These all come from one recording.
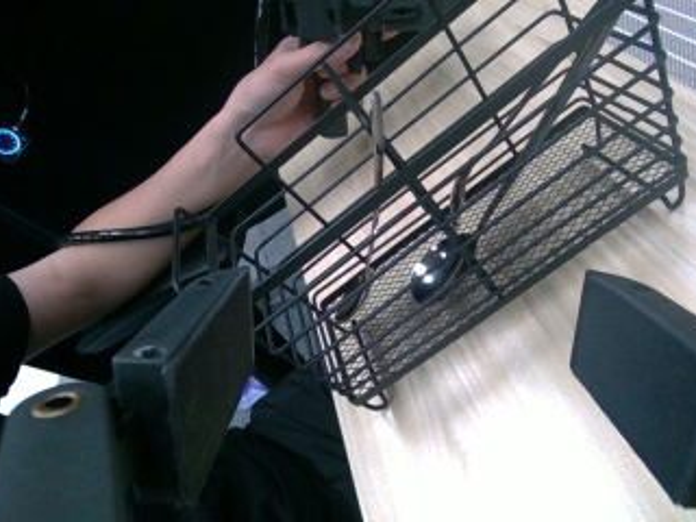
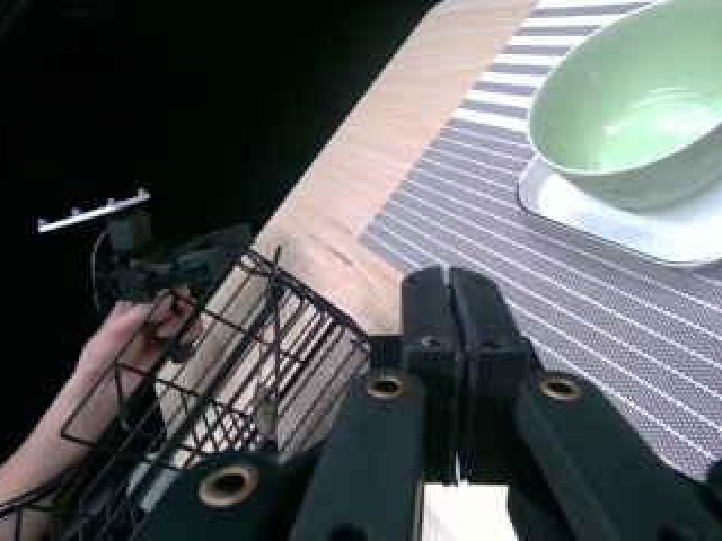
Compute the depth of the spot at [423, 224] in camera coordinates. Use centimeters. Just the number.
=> 41.9
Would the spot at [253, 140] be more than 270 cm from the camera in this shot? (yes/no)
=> No
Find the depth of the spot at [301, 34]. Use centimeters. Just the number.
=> 113.1
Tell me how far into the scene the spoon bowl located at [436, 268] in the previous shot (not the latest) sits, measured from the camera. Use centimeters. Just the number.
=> 25.3
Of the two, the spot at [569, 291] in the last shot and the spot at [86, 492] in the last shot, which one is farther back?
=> spot at [86, 492] in the last shot
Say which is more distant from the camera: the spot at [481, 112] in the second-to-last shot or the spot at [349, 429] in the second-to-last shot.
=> spot at [349, 429] in the second-to-last shot
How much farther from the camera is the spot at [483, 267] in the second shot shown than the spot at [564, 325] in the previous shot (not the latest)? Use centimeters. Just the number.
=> 11.0
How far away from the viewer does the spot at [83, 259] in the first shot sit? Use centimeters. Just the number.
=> 43.6
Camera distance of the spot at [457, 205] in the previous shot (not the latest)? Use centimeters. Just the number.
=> 25.9
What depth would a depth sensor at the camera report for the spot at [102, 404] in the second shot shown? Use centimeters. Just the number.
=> 47.0
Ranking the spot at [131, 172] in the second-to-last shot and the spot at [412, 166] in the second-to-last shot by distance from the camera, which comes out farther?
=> spot at [131, 172] in the second-to-last shot
